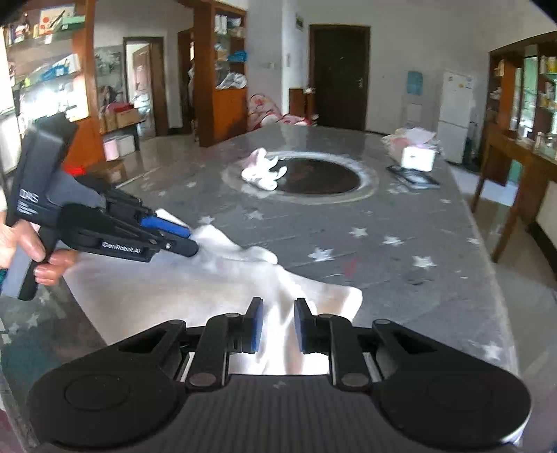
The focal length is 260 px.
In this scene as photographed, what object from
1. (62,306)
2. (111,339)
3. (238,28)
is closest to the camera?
(111,339)

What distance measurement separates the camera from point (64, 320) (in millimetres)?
188

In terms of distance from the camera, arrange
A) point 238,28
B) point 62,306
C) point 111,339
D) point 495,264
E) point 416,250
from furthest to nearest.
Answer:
point 238,28
point 495,264
point 416,250
point 62,306
point 111,339

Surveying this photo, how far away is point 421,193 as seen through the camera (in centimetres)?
43.8

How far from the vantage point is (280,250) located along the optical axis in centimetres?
29.1

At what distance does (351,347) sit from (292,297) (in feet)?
0.41

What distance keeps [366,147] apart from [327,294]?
0.64 metres

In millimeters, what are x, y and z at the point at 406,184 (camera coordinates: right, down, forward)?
(261, -113, 471)

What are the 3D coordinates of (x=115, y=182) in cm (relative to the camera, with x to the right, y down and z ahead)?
(-128.4, -45.8, 171.4)

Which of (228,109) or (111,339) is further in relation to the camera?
(228,109)

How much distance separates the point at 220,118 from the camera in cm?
319.6

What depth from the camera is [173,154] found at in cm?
324.4

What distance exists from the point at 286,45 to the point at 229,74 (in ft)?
3.10

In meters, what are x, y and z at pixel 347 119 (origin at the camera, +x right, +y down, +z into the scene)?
(1.210, -2.120, 4.060)

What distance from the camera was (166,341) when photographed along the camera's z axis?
0.07 metres

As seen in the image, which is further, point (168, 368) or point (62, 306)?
point (62, 306)

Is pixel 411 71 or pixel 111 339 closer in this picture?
pixel 111 339

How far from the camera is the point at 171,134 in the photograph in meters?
4.40

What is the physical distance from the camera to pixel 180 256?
255 millimetres

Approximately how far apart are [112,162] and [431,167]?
2.17 m

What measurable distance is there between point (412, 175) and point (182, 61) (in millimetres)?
4752

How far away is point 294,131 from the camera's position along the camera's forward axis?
880 mm

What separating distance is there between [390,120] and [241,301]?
4445mm
